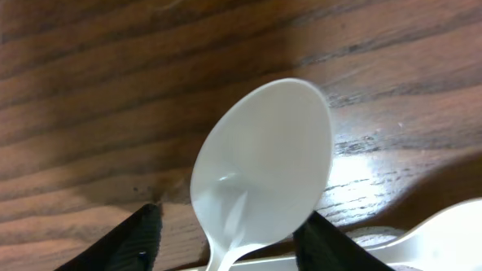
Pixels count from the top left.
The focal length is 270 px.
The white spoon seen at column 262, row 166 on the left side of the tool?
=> no
